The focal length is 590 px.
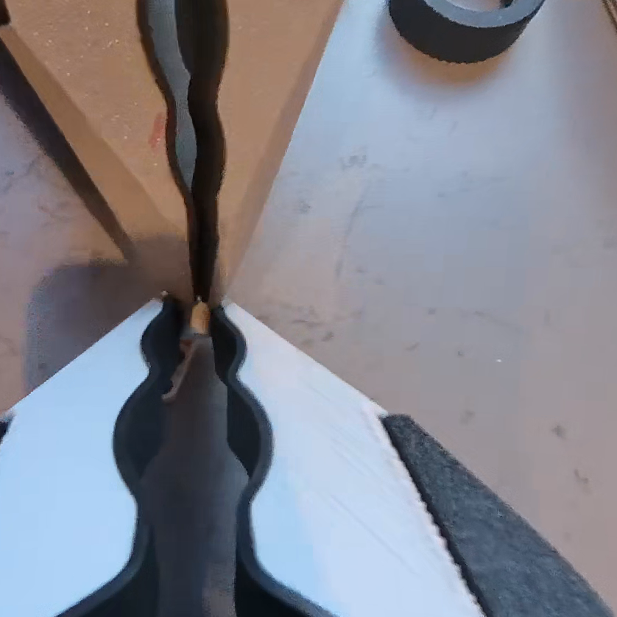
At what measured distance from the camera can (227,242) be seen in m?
0.12

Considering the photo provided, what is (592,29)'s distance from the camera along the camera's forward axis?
213 millimetres

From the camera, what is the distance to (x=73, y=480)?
0.08 m

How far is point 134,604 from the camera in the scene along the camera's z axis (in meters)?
0.06

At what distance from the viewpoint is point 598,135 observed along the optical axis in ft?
0.66

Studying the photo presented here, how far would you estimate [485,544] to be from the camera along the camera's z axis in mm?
78

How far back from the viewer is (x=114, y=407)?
9.2cm

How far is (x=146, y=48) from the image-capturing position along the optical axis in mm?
101

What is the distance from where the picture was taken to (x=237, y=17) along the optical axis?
10.5 centimetres
